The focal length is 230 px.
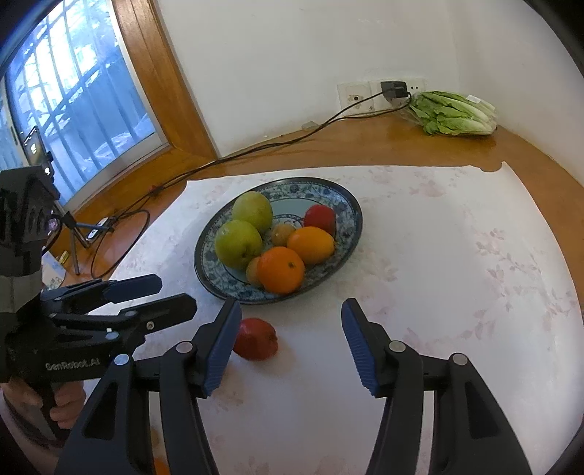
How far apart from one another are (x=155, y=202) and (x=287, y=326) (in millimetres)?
462

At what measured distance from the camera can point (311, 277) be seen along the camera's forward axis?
0.588 feet

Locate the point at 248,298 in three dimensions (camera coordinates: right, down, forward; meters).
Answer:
(-0.035, 0.042, 0.176)

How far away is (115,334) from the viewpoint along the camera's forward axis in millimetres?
79

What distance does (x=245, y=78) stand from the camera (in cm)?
39.6

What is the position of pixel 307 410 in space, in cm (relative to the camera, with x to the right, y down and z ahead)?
(1.0, 10.5, 11.6)

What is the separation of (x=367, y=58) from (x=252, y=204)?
1.650ft

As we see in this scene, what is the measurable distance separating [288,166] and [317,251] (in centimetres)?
24.6

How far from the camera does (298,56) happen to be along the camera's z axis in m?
0.377

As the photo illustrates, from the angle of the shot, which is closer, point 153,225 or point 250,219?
point 250,219

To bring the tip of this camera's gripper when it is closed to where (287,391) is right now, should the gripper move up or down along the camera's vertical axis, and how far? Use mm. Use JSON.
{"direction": "down", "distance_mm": 61}

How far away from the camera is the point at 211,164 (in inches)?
19.66

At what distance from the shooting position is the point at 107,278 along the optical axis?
300 millimetres

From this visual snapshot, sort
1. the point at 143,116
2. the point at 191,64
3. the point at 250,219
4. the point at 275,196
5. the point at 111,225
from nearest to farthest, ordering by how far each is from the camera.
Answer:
the point at 250,219 < the point at 275,196 < the point at 191,64 < the point at 111,225 < the point at 143,116

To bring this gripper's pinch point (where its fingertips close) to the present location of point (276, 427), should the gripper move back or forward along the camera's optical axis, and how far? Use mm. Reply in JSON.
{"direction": "back", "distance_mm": 18}

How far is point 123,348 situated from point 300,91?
0.559m

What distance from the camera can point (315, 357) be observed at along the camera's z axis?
141 millimetres

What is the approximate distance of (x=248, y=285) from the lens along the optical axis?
0.194 m

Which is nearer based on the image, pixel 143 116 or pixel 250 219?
pixel 250 219

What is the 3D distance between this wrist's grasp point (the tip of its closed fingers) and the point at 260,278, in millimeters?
44

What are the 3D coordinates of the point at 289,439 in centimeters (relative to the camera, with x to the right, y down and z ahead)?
(-0.2, 12.2, 10.4)

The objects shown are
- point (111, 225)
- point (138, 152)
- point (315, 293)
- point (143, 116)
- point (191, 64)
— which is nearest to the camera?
point (315, 293)

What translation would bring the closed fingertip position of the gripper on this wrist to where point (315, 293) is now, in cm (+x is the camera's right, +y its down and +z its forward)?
(1.7, 0.2, 4.9)

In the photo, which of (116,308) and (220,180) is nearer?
(116,308)

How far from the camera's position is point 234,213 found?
0.222 meters

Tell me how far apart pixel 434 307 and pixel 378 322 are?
45mm

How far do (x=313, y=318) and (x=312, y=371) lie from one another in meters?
0.041
